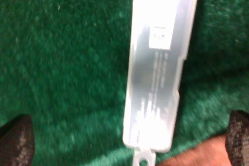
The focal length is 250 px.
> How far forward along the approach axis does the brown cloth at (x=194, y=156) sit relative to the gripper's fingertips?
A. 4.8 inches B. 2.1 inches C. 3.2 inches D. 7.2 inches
B
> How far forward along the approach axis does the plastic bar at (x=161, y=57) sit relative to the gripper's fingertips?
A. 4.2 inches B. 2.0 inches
B
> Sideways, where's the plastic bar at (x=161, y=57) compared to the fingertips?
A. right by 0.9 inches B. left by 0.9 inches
A
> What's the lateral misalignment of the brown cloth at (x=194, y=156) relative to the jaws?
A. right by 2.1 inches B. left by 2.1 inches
A
